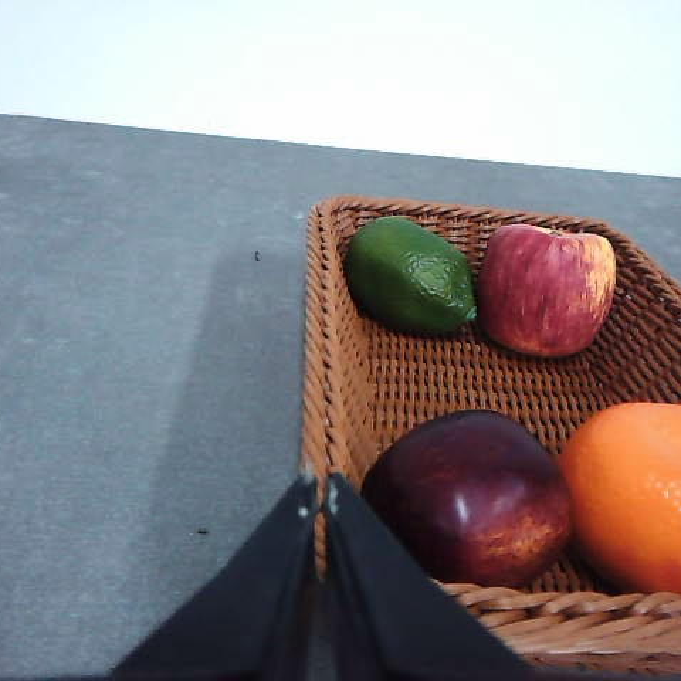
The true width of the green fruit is 8.0 cm.
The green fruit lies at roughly 34.8 cm from the camera.
